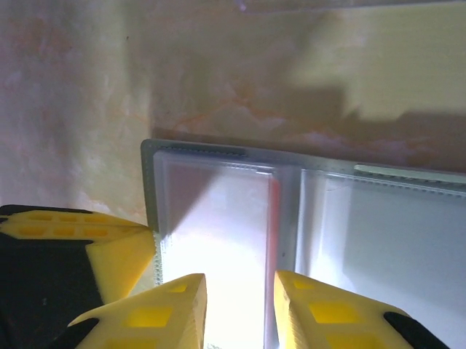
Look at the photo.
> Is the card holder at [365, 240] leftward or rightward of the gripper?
right
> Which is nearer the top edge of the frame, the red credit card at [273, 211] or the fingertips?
the red credit card at [273, 211]
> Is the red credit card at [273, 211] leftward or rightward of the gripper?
right
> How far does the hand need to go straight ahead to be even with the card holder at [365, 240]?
0.9 cm
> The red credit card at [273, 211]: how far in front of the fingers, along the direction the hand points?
2.3 cm
